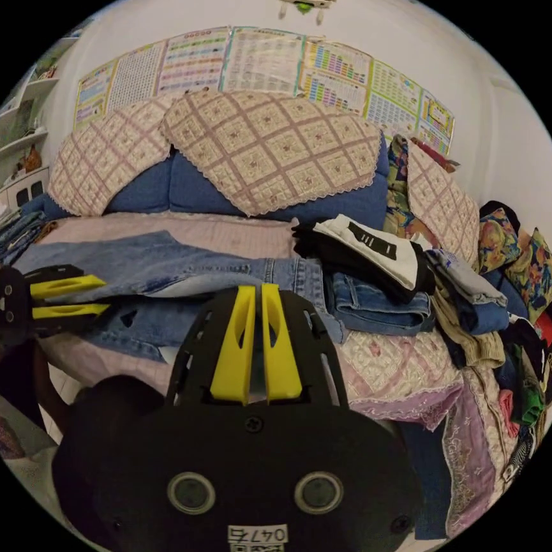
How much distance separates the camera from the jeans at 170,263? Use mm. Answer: 534 millimeters
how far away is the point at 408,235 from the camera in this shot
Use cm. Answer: 100.8 centimeters
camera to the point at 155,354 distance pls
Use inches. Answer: 12.0 inches
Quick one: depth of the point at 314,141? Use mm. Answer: 844 millimeters
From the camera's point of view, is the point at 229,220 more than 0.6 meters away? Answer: yes
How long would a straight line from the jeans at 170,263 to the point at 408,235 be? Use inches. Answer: 52.9 inches
